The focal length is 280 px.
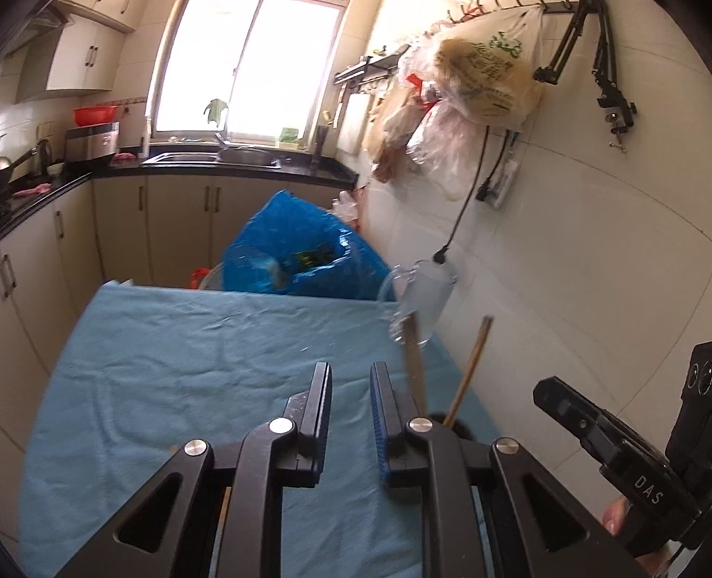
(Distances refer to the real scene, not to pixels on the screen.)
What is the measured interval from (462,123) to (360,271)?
1.499 ft

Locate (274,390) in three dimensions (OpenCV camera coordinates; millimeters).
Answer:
(-111, 138, 358)

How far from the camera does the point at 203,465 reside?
5.8cm

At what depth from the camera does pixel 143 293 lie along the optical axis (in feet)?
1.386

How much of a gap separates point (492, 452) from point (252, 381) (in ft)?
1.169

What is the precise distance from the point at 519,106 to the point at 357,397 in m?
0.598

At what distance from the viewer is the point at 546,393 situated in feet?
0.432

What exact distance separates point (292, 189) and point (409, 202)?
2.168 ft

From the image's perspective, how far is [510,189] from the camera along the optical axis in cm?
52.0

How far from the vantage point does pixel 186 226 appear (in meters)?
1.216

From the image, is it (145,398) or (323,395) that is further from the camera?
(145,398)

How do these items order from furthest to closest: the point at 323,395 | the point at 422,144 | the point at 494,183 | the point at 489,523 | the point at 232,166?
1. the point at 232,166
2. the point at 422,144
3. the point at 494,183
4. the point at 323,395
5. the point at 489,523

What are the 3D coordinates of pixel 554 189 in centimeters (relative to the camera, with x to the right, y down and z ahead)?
(37.6, -19.1, 41.4)

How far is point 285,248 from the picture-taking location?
76.7 cm

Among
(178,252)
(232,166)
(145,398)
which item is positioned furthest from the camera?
(178,252)

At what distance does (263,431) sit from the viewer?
0.076 m

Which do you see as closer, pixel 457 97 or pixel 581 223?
pixel 581 223

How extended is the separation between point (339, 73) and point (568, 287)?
5.931 ft

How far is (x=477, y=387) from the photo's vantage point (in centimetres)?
58.2

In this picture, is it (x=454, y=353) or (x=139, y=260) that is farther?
(x=139, y=260)

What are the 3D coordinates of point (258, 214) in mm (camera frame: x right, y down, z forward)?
(-246, -191, 674)

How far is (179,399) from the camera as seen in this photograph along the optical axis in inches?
11.48

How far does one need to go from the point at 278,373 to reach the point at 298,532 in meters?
0.227
